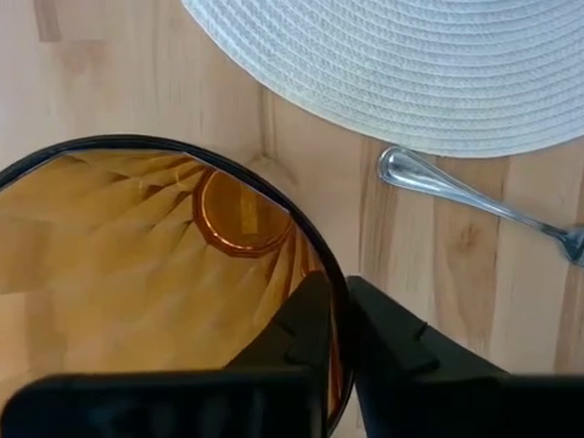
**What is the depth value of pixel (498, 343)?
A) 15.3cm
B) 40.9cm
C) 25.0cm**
C

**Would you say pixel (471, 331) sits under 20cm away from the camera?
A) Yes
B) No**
B

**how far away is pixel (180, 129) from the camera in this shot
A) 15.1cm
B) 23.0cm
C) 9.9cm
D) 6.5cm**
B

